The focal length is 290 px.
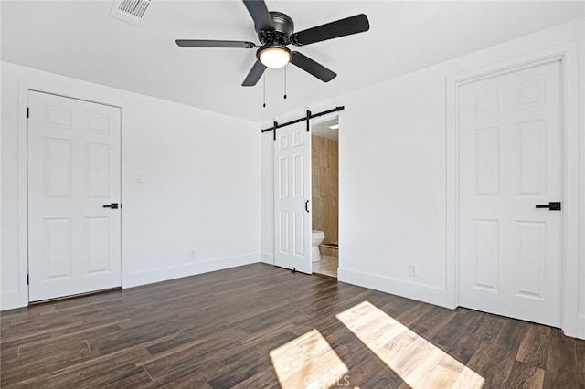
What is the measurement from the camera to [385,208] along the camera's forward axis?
134 inches

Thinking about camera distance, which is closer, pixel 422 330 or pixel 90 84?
pixel 422 330

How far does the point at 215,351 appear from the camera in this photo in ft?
6.79

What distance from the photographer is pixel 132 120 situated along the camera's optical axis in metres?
3.74

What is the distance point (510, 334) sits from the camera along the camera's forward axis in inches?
89.6

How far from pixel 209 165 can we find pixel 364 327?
3.20 meters

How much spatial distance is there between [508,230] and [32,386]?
12.1 ft

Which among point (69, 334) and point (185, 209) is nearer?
point (69, 334)

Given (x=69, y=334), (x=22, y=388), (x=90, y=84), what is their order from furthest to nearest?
(x=90, y=84) → (x=69, y=334) → (x=22, y=388)

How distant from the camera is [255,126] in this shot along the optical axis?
5.09 metres

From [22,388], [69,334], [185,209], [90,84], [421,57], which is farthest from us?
[185,209]

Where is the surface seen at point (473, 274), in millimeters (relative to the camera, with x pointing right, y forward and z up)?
(1763, 2826, -781)

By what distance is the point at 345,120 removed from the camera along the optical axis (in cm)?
380

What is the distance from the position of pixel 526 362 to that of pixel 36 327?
3784 mm

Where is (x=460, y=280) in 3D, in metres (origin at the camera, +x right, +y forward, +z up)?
(1.68, 2.90, -0.87)

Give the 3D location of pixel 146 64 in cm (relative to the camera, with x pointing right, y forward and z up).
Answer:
(-148, 293, 132)

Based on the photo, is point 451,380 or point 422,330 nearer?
point 451,380

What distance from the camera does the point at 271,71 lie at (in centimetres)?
311

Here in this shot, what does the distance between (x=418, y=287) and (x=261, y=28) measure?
9.36ft

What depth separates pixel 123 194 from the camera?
366 centimetres

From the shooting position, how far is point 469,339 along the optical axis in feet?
7.24

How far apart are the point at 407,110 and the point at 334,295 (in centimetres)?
222

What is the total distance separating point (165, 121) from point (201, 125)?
53 centimetres
